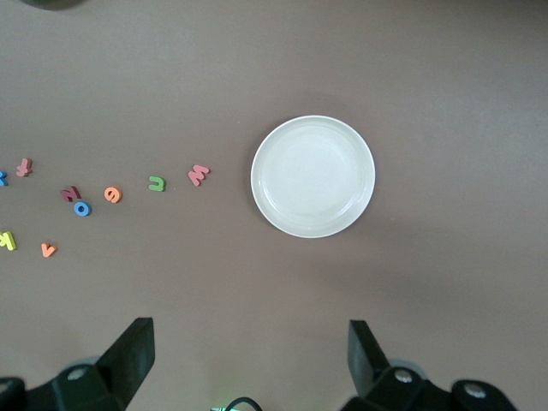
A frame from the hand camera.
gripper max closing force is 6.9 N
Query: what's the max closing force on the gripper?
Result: The gripper's max closing force is 6.9 N.
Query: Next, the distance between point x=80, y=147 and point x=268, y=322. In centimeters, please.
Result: 45.0 cm
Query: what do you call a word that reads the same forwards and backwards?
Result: It's called a palindrome.
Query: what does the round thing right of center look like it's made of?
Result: It looks like glazed ceramic, or maybe a smooth hard plastic.
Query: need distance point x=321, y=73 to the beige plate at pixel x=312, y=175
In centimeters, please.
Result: 16.1 cm
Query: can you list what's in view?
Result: A white plate, some small colorful letter-like pieces, a black gripper and a bit of a dark object at the top left edge, all over a plain grayish surface.
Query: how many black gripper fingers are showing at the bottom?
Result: two fingers
